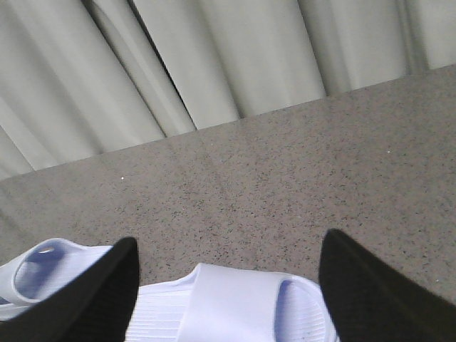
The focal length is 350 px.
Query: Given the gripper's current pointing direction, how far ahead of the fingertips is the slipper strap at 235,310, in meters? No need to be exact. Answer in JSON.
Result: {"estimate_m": 0.13}
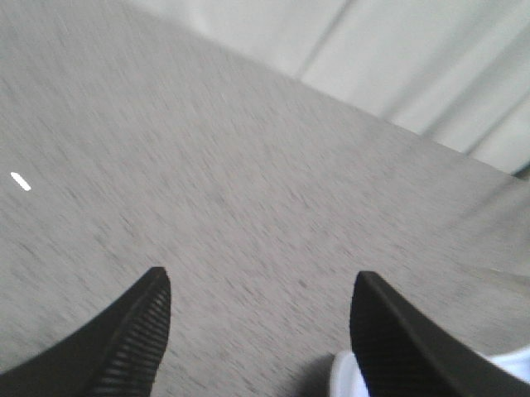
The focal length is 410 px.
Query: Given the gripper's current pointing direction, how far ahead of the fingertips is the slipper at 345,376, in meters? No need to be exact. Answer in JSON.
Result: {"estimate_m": 0.07}
